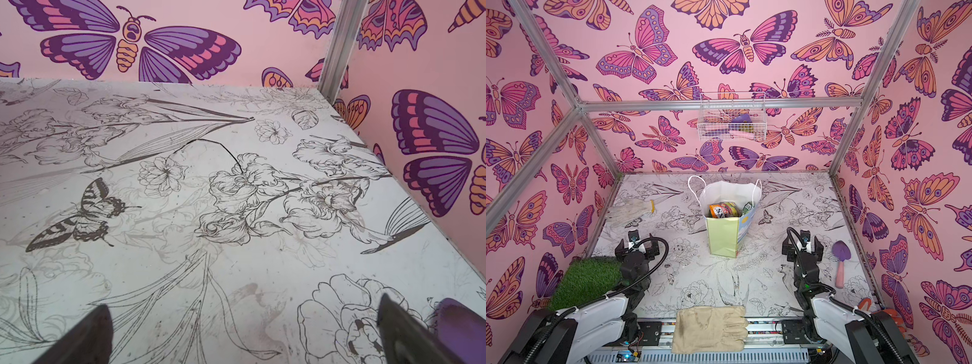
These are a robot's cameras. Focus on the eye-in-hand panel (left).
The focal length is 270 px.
Q1. Where does the purple trowel at (x=482, y=350) sit, left or right, with respect to the gripper?
A1. right

Q2. What's the camera's distance to the purple trowel at (x=482, y=350) in centimeters?
A2. 18.8

